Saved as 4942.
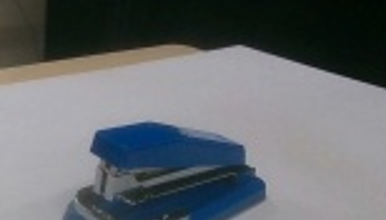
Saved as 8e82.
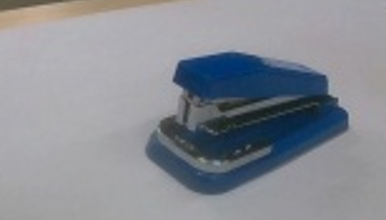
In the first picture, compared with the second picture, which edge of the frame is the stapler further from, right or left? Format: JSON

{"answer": "right"}

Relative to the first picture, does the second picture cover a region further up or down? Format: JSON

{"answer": "down"}

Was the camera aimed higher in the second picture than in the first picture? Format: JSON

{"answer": "no"}

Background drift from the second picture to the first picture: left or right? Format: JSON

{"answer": "left"}

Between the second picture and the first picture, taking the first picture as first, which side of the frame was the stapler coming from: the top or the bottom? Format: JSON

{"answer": "the bottom"}

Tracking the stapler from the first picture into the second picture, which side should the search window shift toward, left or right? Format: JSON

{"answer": "right"}

